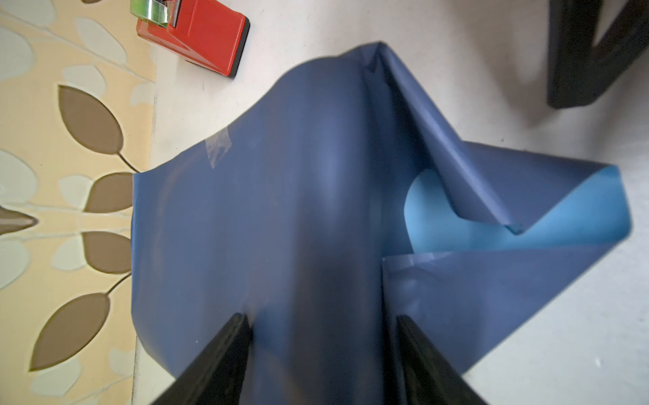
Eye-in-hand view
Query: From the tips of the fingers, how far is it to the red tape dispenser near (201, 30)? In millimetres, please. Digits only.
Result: 274
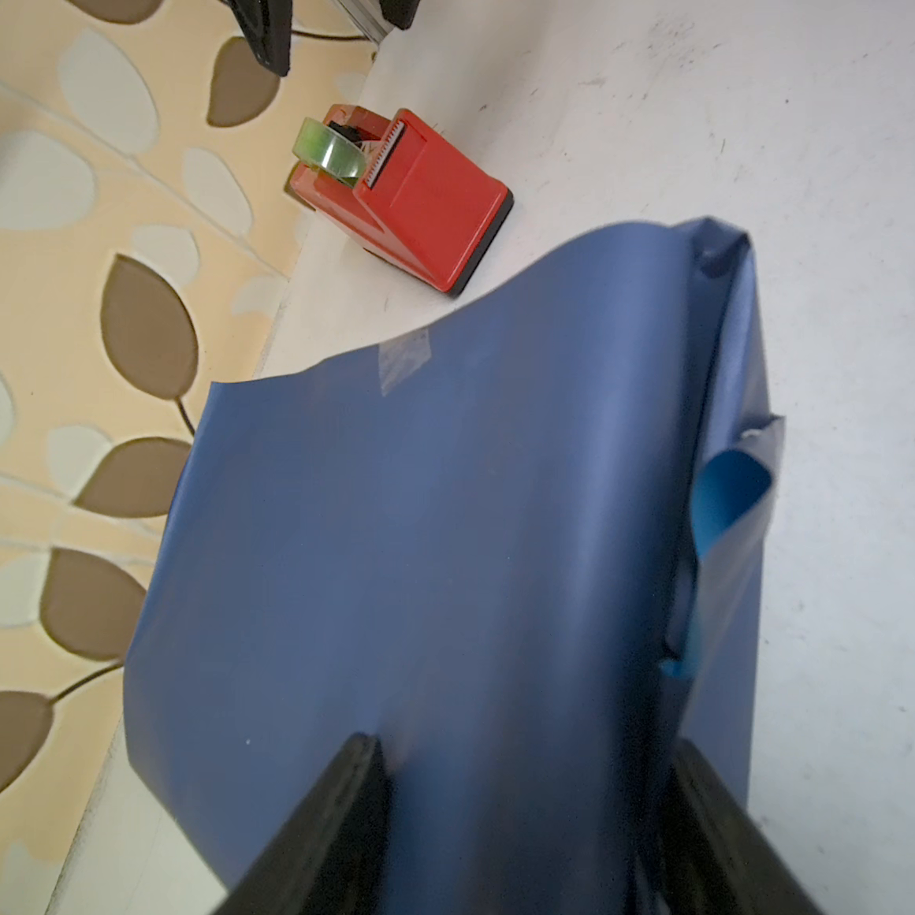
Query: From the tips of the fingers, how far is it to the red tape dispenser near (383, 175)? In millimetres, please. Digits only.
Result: 248
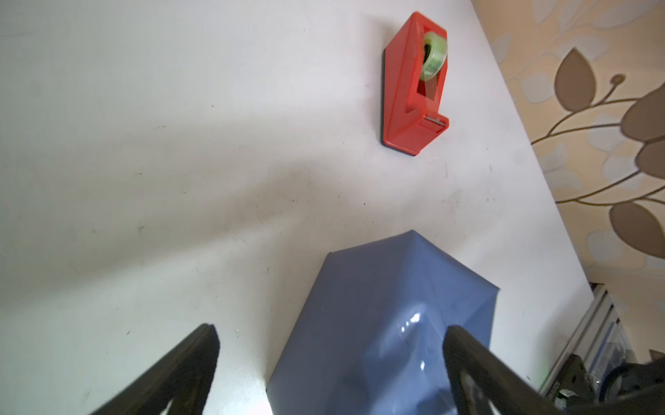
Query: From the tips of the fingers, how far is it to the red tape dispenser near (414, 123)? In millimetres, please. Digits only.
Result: 250
